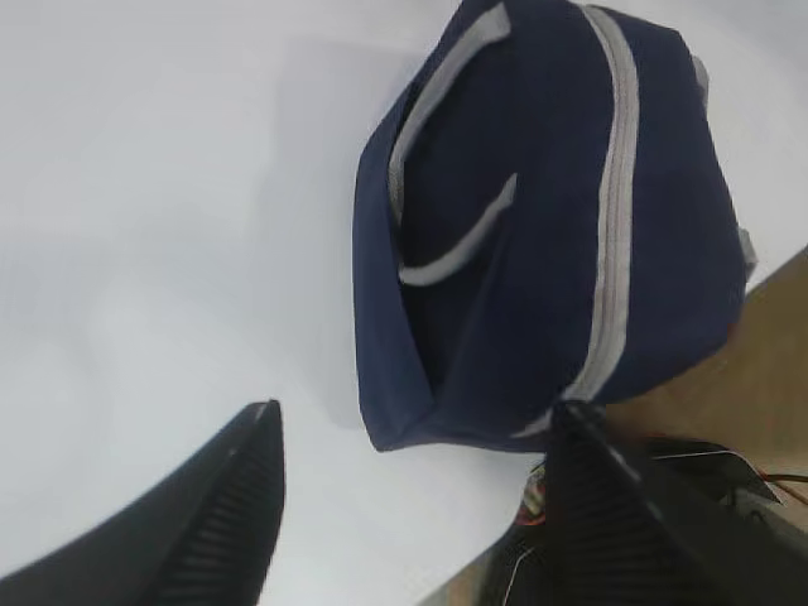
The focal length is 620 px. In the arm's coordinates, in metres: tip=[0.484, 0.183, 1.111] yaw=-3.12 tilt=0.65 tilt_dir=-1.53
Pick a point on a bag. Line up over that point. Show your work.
Bag: at (548, 251)
Going straight down, the gripper lands at: (414, 465)
Offset right in the picture: about 0.056 m
Offset up in the picture: about 0.088 m
Picture right, in the arm's axes = (cos(yaw), sin(yaw)) = (cos(-3.12), sin(-3.12)) = (-1.000, -0.022)
Picture up, in the arm's axes = (-sin(yaw), cos(yaw)) = (0.022, -1.000)
Move = offset right * picture right + offset up * picture up = 0.056 * (-1.000, -0.022) + 0.088 * (0.022, -1.000) = (-0.054, -0.089) m
New position = tip + move = (0.484, 0.183) + (-0.054, -0.089) = (0.430, 0.094) m
Distance to move = sqrt((-0.054)^2 + (-0.089)^2) = 0.104 m
Lined up already (within 0.02 m)? 0.104 >= 0.02, so no
